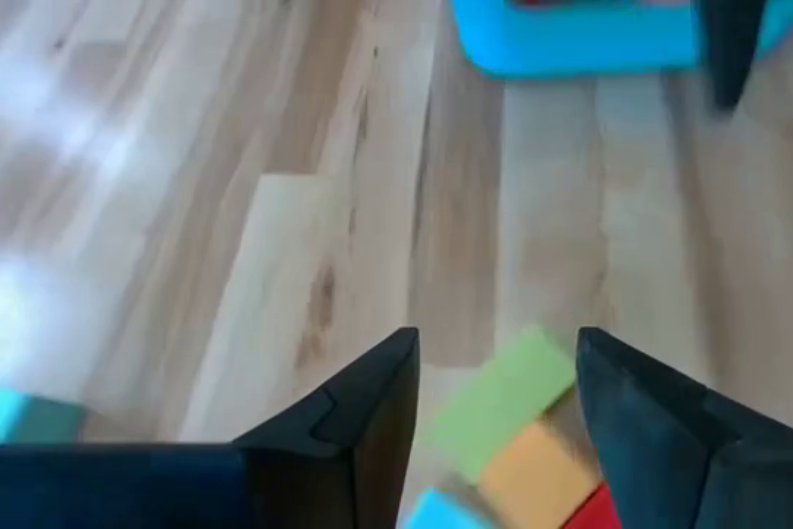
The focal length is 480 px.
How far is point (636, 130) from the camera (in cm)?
24.9
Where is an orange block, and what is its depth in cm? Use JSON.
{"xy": [536, 485], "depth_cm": 15.3}
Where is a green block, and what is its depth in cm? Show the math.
Pixel: (523, 379)
Opposite edges: (449, 455), (556, 344)
Span in the image = sqrt((556 - 449)**2 + (455 - 344)**2) = 154 px
Real span ~ 6.1 cm
Distance from the camera = focal length * real span / span in the image = 480 * 6.1 / 154 = 19.0 cm
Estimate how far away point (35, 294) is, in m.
0.23
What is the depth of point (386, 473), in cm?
7.7
